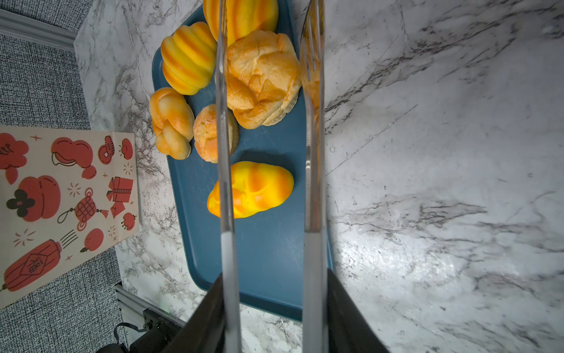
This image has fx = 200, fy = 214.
Going to the round bun at (x=204, y=125) and then back again, does the gripper move leftward first, in the camera's view?
A. yes
B. no
Answer: A. yes
If someone said the camera shows the round bun at (x=204, y=125) on the gripper's right, would you disagree or agree?
A. agree
B. disagree
Answer: B. disagree
